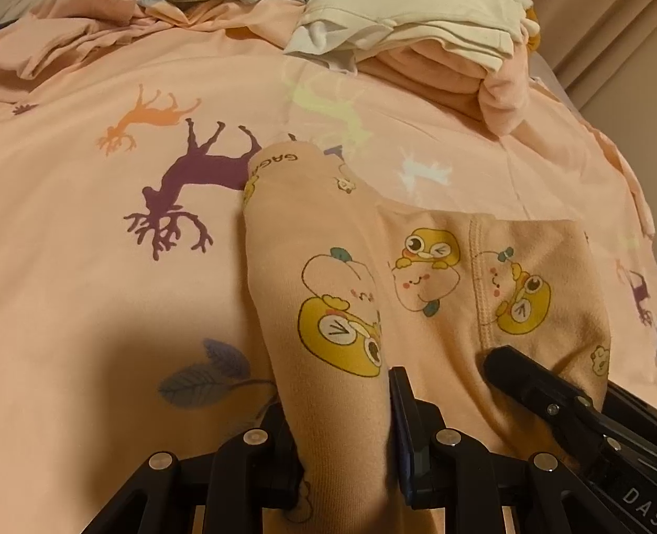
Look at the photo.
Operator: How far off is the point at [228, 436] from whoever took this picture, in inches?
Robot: about 4.3 inches
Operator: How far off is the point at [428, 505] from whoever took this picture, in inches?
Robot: about 2.4 inches
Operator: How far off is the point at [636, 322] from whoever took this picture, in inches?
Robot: about 11.6 inches
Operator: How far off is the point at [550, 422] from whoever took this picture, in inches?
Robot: about 3.8 inches
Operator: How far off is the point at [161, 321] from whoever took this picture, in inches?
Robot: about 5.0 inches
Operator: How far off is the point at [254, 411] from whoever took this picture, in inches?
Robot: about 4.7 inches
